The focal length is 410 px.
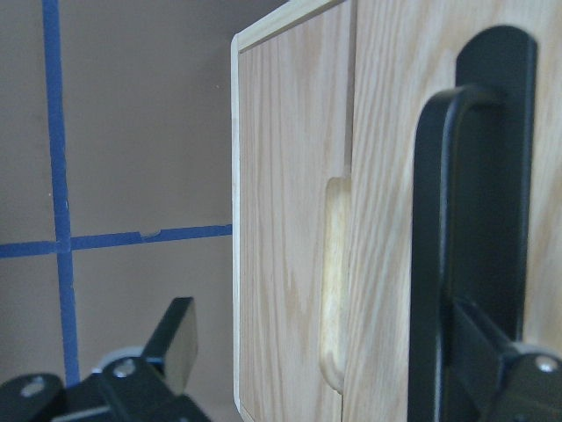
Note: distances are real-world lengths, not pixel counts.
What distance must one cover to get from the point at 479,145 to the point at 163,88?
10.18 inches

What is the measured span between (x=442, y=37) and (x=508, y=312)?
10.9cm

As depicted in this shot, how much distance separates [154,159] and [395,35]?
0.22 meters

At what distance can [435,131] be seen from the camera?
13.4cm

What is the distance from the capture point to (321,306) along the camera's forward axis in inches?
9.91

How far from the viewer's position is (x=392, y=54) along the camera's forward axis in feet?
0.62

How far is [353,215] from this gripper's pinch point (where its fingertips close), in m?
0.07

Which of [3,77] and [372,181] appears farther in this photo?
[3,77]

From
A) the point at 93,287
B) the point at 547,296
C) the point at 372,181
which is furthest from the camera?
the point at 93,287

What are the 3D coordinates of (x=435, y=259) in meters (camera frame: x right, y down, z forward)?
(0.049, 0.017, 0.136)

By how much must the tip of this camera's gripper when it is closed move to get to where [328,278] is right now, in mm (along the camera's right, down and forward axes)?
(13, 2, 85)

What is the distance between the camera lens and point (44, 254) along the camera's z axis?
0.30m

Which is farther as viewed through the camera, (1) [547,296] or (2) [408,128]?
(2) [408,128]

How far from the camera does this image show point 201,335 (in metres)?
0.37

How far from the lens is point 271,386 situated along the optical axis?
12.55 inches

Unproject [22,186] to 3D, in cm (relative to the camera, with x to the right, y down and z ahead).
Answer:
(-18.8, -1.6, 28.9)

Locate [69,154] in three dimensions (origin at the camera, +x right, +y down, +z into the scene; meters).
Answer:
(-0.160, -0.041, 0.301)

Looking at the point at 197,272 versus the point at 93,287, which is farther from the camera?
the point at 197,272

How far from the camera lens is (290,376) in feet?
0.96

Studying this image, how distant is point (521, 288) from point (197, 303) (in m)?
0.28

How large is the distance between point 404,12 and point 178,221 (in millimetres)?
240

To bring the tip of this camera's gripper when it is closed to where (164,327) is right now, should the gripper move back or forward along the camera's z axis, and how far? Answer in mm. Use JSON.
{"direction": "back", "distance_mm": 37}

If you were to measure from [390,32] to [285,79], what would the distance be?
9.7cm

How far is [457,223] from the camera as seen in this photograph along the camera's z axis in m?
0.14

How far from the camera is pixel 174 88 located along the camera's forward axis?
330 mm

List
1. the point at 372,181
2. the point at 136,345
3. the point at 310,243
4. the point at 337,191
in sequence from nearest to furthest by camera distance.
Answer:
the point at 372,181 < the point at 337,191 < the point at 310,243 < the point at 136,345

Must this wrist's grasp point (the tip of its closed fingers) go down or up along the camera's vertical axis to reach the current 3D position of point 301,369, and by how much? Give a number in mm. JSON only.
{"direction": "down", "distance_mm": 70}
